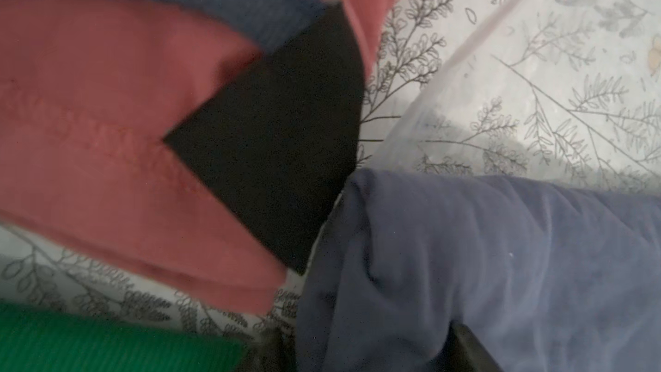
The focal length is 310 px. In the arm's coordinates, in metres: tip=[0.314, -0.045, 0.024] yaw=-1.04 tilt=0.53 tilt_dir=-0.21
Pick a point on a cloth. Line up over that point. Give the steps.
Cloth: at (94, 69)
Going straight down, the gripper lands at: (343, 312)
Error right in the image: about -0.059 m
Error up in the image: about 0.071 m
Image right, in the arm's axes = (cos(yaw), sin(yaw)) = (cos(-1.04), sin(-1.04)) = (0.506, -0.862)
Image up, in the arm's axes = (-sin(yaw), cos(yaw)) = (0.862, 0.506)
Move = error right * image right + error up * image up = -0.059 * (0.506, -0.862) + 0.071 * (0.862, 0.506) = (0.031, 0.087) m
Target = tip + move = (0.314, -0.045) + (0.031, 0.087) = (0.345, 0.042) m
Distance to move = sqrt(0.031^2 + 0.087^2) = 0.092 m
Lined up already (within 0.02 m)? 0.092 >= 0.02, so no
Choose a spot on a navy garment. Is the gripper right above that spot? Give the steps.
Navy garment: at (593, 286)
Going straight down, the gripper lands at: (343, 312)
Error right in the image: about 0.094 m
Error up in the image: about 0.003 m
Image right, in the arm's axes = (cos(yaw), sin(yaw)) = (cos(-1.04), sin(-1.04)) = (0.506, -0.862)
Image up, in the arm's axes = (-sin(yaw), cos(yaw)) = (0.862, 0.506)
Move = error right * image right + error up * image up = 0.094 * (0.506, -0.862) + 0.003 * (0.862, 0.506) = (0.050, -0.080) m
Target = tip + move = (0.314, -0.045) + (0.050, -0.080) = (0.364, -0.125) m
Distance to move = sqrt(0.050^2 + (-0.080)^2) = 0.094 m
Lined up (within 0.02 m)? 0.094 >= 0.02, so no
